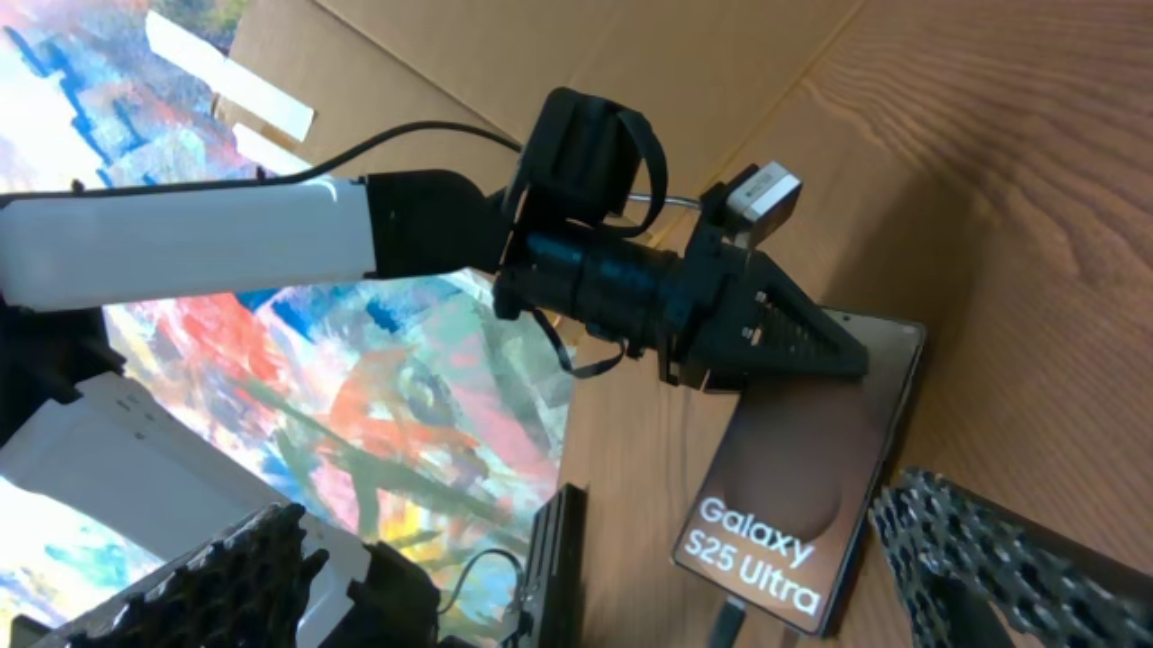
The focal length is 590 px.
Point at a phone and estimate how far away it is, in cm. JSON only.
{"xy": [775, 524], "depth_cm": 28.6}
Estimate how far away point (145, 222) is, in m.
0.280
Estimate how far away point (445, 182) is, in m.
0.305
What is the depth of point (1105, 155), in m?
0.264
